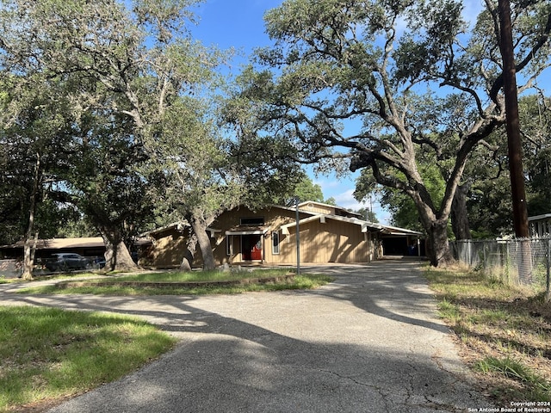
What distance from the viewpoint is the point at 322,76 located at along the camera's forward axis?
1750 centimetres

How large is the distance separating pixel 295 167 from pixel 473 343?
16932mm

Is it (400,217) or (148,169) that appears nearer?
(148,169)

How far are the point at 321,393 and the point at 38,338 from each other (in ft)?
16.5

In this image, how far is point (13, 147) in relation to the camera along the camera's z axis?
75.5 feet

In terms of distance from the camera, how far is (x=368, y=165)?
2206 centimetres

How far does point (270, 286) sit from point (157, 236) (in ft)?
67.2

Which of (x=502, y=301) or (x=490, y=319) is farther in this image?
(x=502, y=301)

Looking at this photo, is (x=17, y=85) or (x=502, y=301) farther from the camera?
(x=17, y=85)

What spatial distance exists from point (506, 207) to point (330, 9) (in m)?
30.3

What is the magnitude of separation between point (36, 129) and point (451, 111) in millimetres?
22271

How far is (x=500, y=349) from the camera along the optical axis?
5.37m

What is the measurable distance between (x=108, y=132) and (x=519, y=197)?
2087 cm

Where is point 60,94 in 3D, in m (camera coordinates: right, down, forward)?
(-9.14, -4.78, 17.12)

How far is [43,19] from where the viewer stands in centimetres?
1485

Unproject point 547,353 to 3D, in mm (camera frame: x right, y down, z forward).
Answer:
(3501, 1886, 5172)

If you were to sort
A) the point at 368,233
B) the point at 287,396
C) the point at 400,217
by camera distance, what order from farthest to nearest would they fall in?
1. the point at 400,217
2. the point at 368,233
3. the point at 287,396

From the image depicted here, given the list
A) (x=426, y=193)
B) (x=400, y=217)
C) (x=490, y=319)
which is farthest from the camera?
(x=400, y=217)

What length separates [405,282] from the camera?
14094 millimetres

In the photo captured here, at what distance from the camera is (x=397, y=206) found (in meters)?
48.1

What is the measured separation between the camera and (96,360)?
17.5 ft

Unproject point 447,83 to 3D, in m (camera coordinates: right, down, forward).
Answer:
(7.96, -5.69, 18.66)

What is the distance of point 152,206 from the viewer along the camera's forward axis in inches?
1071
